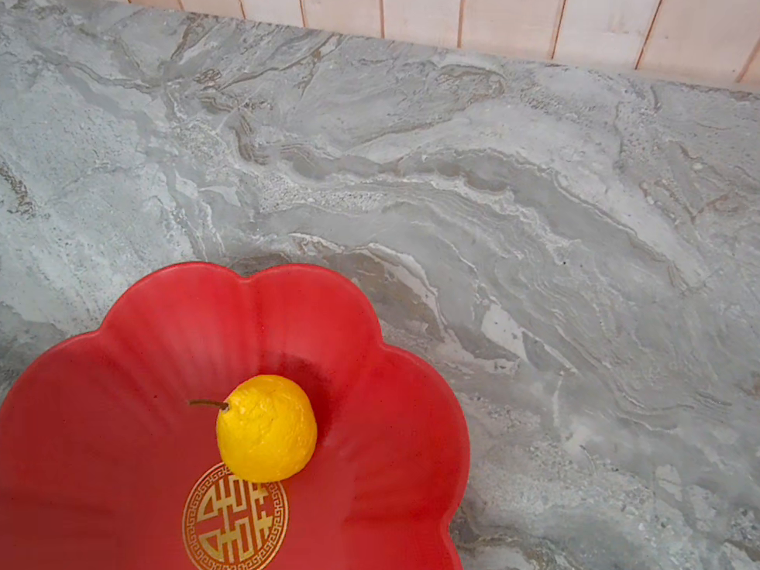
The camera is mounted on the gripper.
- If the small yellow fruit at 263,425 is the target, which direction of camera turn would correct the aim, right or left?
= left
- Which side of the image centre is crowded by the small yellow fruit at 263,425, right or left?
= left
